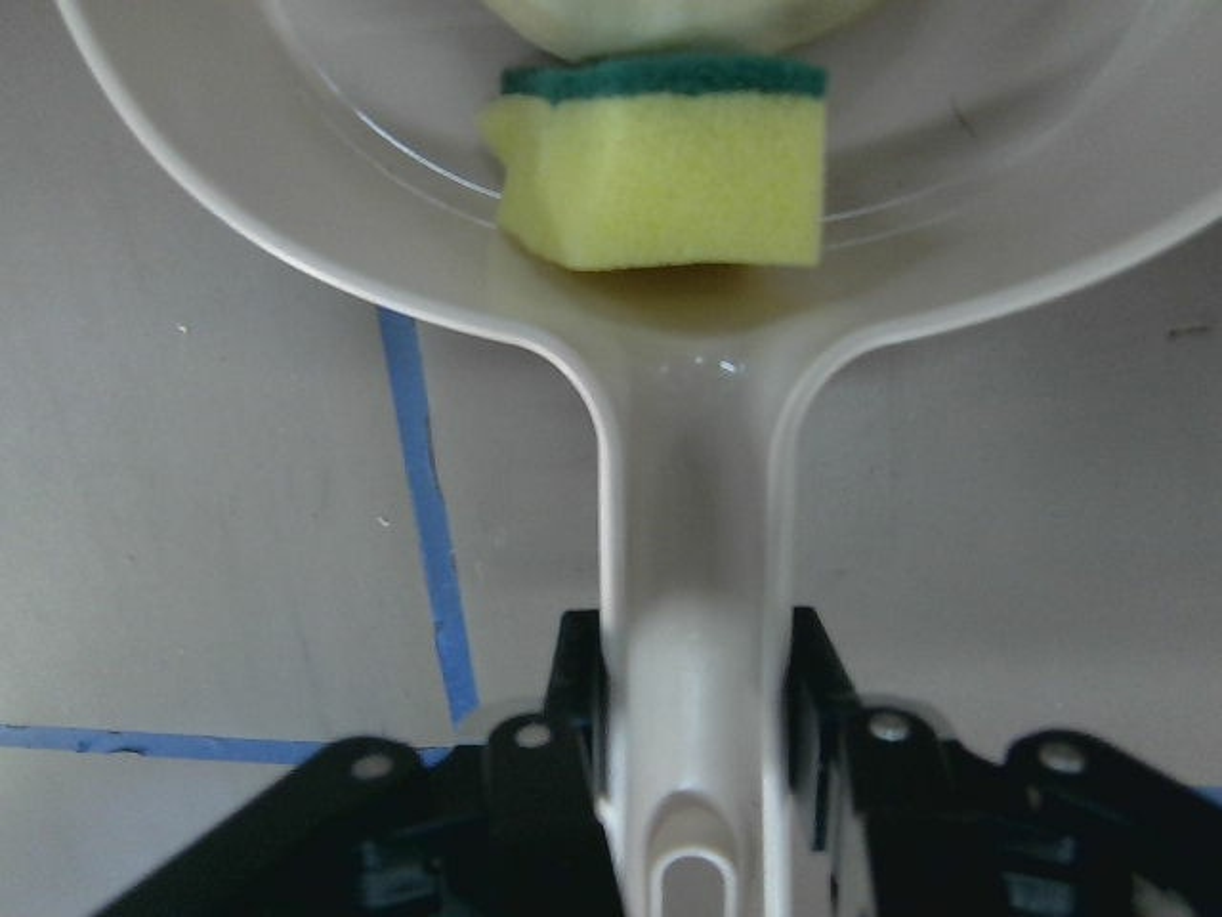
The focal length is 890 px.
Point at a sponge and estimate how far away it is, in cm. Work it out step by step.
Pixel: (659, 182)
Endpoints: (654, 55), (658, 267)
Apparent size = sqrt((658 - 654)**2 + (267 - 55)**2) = 212 px
Actual size ~ 3.6 cm
Depth = focal length * actual size / apparent size = 890 * 3.6 / 212 = 15.1 cm
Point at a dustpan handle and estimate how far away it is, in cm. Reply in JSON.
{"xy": [688, 648], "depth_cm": 15.1}
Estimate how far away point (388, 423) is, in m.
0.250
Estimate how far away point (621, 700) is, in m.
0.151
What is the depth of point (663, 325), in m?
0.158
